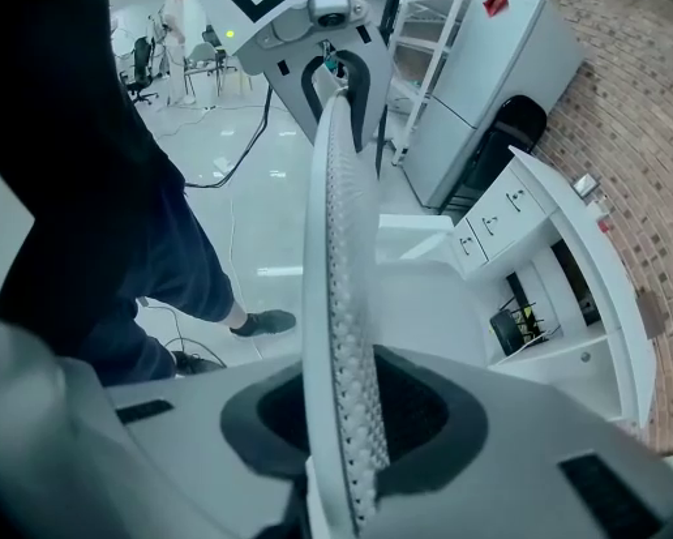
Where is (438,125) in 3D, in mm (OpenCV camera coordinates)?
(632, -901, 946)

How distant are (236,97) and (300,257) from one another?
2.599 metres

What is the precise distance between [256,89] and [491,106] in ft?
9.753

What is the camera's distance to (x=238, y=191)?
1.144 m

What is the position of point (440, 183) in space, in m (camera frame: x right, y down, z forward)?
(0.653, -0.543, 1.068)

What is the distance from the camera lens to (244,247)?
0.981 m

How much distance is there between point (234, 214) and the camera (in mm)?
1063

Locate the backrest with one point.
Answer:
[338,235]

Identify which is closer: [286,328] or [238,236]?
[286,328]

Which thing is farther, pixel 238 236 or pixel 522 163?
pixel 238 236

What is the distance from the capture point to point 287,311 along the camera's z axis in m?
0.870

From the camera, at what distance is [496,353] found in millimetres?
875

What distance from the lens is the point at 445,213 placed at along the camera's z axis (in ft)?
3.961

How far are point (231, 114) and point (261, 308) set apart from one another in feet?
6.999

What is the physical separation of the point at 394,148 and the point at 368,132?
5.984ft

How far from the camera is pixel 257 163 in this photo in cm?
128.5

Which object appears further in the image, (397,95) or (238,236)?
(397,95)

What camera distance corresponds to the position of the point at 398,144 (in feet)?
4.587
